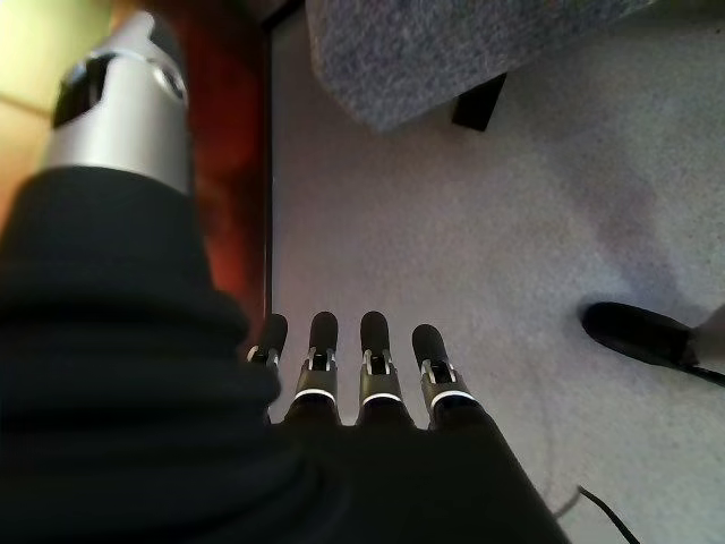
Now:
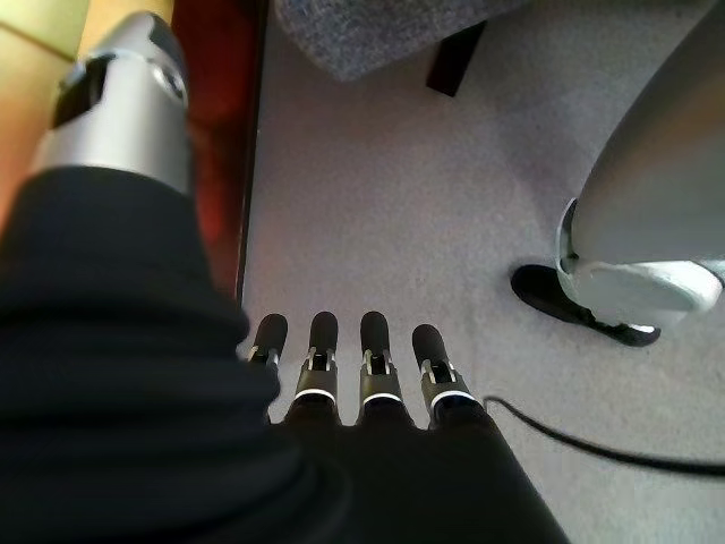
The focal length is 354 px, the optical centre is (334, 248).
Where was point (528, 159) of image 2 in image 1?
[577, 189]
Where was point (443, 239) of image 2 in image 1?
[493, 279]
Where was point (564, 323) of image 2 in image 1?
[651, 366]
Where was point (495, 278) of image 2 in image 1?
[561, 319]
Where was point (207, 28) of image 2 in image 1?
[219, 83]
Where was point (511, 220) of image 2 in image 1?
[569, 255]
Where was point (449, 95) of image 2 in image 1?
[478, 130]
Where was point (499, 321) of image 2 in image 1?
[573, 368]
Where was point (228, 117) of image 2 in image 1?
[244, 167]
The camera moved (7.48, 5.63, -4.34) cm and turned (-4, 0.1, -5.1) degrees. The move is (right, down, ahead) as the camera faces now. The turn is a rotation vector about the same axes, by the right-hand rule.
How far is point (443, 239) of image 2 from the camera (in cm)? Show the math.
Same point in image 1: (493, 279)
Lens distortion: small
Corrected for the turn = (493, 279) rotated by (4, -0.1, 5.1) degrees = (489, 268)
Parallax in x = 489 - 443 = 46 px
Pixels from centre = 489 - 334 = 155 px
Depth = (focal length * move right - pixels from centre * move ahead) / parallax = (354 * 7.48 - 155 * (-4.34)) / 46 = (2647.92 - (-672.7)) / 46 = 3320.62 / 46 = 72.2 cm
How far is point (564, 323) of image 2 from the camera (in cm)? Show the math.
Same point in image 1: (651, 366)
Lens distortion: too large to triangulate
Depth ~ 59.6 cm
